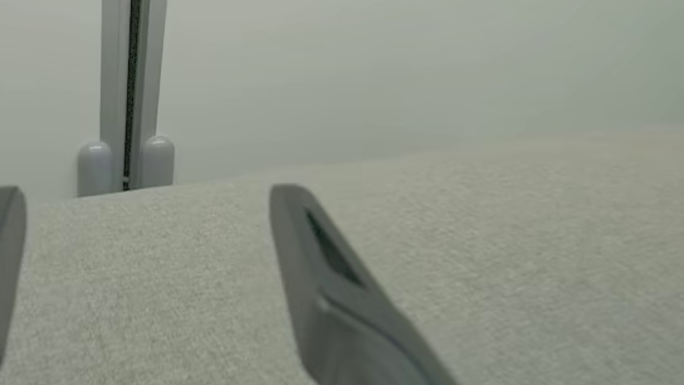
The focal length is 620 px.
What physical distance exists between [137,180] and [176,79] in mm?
129

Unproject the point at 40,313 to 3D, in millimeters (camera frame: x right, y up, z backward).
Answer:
(-123, -52, -238)

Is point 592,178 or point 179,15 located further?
point 179,15

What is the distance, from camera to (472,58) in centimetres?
87.8

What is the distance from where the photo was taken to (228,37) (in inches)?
26.11

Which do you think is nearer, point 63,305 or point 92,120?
point 63,305

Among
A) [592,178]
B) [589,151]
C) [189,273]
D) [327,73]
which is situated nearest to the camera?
[189,273]

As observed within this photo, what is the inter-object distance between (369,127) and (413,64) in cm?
9.6

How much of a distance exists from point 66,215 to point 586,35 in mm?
846

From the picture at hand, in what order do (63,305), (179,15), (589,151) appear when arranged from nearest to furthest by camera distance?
(63,305) < (589,151) < (179,15)

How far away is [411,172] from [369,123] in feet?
1.334

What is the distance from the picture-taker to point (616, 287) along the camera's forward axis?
349 millimetres

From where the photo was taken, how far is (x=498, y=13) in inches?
33.89

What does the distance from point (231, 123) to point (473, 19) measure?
0.341m

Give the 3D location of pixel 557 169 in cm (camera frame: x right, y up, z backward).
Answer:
(14.6, 1.8, -48.9)

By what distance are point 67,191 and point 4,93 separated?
0.457 ft

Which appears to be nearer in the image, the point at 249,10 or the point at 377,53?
the point at 249,10

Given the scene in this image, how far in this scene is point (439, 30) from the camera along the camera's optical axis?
2.703 feet

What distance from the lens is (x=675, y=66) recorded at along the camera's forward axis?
43.79 inches

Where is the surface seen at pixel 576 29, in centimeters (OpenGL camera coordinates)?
(31.4, 22.7, -95.4)

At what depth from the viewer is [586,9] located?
37.09 inches

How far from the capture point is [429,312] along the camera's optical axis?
11.53 inches

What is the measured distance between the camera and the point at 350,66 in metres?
0.775
